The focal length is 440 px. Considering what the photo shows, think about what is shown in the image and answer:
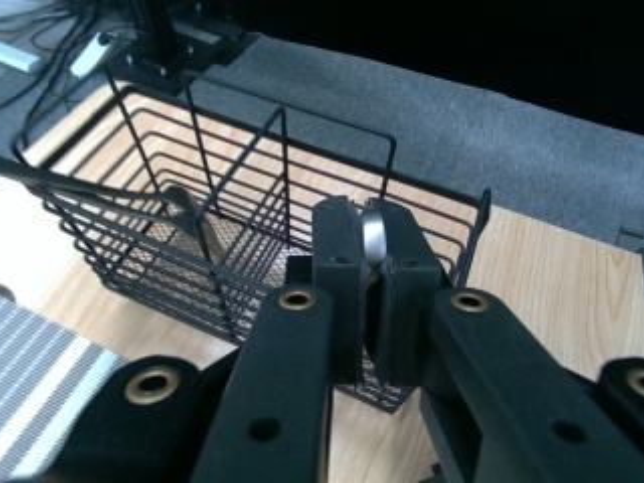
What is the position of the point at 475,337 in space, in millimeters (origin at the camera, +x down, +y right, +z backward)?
(15, 24, -67)

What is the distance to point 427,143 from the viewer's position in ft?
4.496

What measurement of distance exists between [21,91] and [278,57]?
0.846 meters

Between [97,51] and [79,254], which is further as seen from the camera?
[97,51]

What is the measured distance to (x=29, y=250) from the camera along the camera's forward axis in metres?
0.330

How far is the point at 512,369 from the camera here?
0.060m

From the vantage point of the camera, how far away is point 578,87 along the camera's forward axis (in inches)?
44.26

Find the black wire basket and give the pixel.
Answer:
(236, 172)

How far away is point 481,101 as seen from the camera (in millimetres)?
1474

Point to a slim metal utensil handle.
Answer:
(373, 232)

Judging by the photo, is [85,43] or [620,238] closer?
[620,238]

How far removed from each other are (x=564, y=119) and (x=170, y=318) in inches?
60.15

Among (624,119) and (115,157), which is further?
(624,119)

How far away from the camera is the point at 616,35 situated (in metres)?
0.979

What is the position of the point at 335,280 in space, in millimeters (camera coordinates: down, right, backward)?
(8, 3, -86)

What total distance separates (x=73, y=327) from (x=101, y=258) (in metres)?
0.065

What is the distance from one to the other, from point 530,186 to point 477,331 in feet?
4.456

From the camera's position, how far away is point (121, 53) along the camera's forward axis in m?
1.367

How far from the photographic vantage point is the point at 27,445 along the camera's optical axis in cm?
25.6
